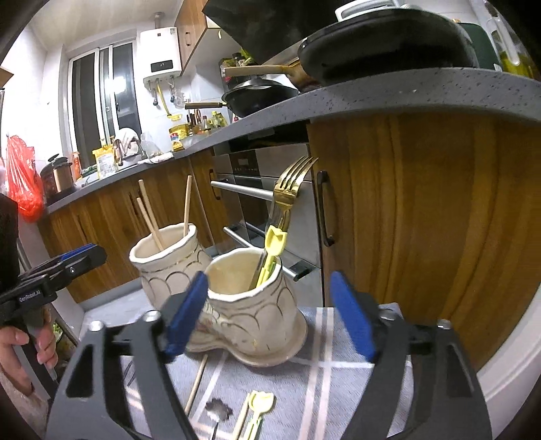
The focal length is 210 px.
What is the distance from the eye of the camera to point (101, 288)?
3.415ft

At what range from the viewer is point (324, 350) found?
7.92 inches

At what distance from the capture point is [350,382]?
15.4 cm

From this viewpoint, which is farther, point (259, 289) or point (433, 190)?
point (433, 190)

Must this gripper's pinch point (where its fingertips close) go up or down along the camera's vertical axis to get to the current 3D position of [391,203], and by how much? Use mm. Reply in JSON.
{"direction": "up", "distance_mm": 64}

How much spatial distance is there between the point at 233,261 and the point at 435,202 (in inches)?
10.16

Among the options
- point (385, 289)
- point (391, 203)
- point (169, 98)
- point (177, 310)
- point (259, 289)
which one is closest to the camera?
point (177, 310)

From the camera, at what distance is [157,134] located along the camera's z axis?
4.788ft

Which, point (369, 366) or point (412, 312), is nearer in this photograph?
point (369, 366)

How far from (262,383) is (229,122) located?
1.757 m

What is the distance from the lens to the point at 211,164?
0.872 m

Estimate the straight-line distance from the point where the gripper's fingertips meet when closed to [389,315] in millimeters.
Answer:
78

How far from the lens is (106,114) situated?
1277 mm

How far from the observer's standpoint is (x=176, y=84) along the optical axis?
1419mm

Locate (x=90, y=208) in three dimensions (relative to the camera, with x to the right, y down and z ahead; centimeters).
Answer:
(-108.4, -8.3, 92.1)

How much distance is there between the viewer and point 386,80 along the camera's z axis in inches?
6.65

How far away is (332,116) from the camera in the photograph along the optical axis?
282 millimetres

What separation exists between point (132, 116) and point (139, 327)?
2065mm

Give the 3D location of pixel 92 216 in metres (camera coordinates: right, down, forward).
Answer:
(-1.075, -0.033, 0.941)

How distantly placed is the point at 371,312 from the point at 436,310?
0.952 ft

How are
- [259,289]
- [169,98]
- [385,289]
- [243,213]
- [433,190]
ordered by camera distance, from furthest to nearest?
1. [169,98]
2. [243,213]
3. [385,289]
4. [433,190]
5. [259,289]

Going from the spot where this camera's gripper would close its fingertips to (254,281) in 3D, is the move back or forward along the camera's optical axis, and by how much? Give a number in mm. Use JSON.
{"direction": "forward", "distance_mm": 73}

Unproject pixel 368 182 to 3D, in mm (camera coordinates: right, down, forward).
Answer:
(152, -60, 287)

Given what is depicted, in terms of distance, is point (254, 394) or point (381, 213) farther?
point (381, 213)

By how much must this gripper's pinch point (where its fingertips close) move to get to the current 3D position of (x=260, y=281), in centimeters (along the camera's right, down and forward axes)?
(-0.8, 1.8, 5.9)

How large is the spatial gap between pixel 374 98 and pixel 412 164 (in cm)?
9.6

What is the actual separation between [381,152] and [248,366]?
1.067 feet
